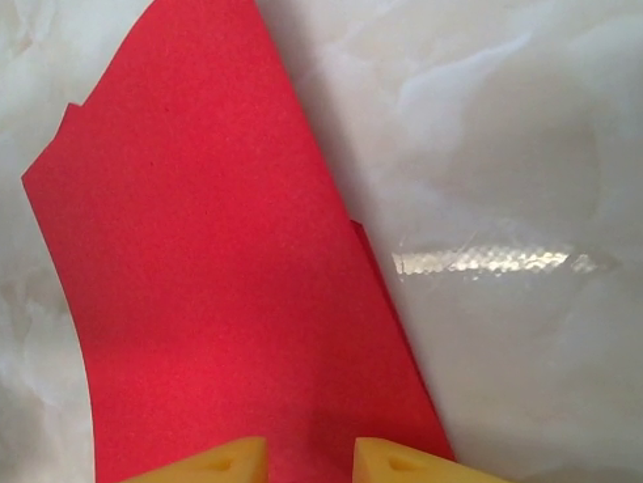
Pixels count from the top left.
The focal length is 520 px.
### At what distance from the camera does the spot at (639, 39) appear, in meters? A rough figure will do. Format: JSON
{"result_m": 0.07}

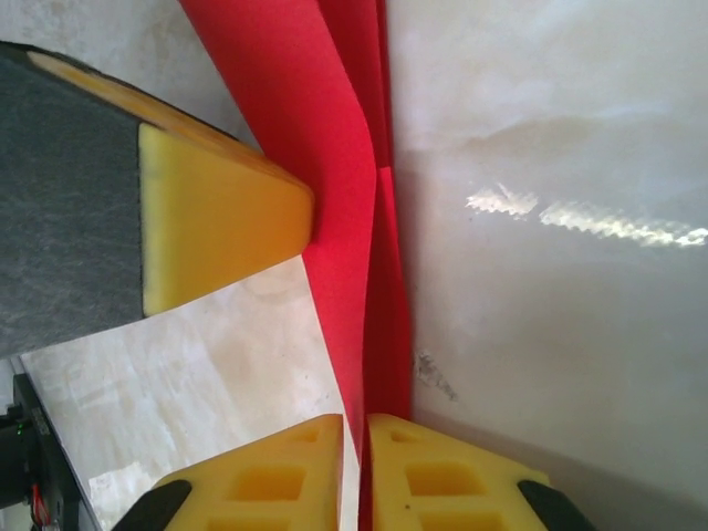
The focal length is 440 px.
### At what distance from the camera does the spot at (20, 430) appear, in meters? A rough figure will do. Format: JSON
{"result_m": 0.34}

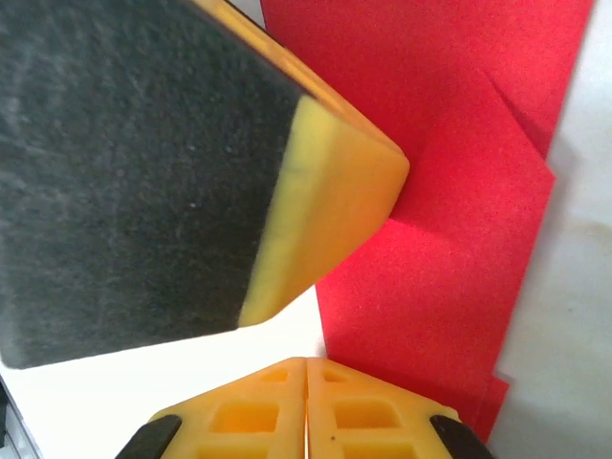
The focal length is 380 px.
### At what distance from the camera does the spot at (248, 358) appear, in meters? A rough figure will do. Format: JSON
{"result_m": 0.11}

